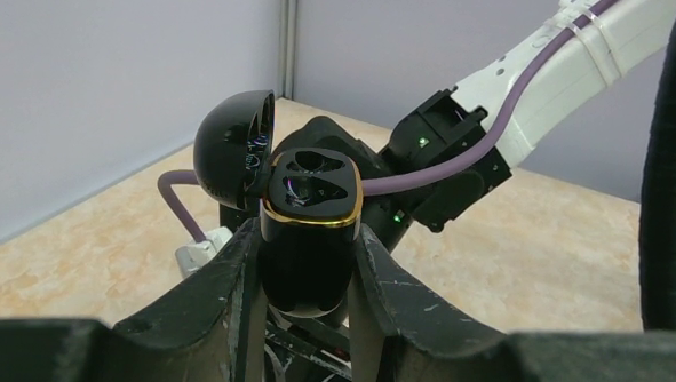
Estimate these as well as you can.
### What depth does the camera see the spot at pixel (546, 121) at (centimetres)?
The range from the camera to the spot at pixel (546, 121) is 36.1 cm.

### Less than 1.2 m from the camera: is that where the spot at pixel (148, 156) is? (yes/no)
Yes

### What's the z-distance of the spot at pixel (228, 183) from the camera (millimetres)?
In this image, the depth of the spot at pixel (228, 183) is roughly 100 mm.

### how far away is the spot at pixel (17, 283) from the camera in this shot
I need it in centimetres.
Along the camera's viewing axis, the spot at pixel (17, 283) is 53.6 cm out.

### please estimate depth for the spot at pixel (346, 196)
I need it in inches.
The distance between the lens and the spot at pixel (346, 196) is 4.4 in.

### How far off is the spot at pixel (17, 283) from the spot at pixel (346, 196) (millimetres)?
The spot at pixel (17, 283) lies at a distance from the spot at pixel (346, 196) of about 569 mm.

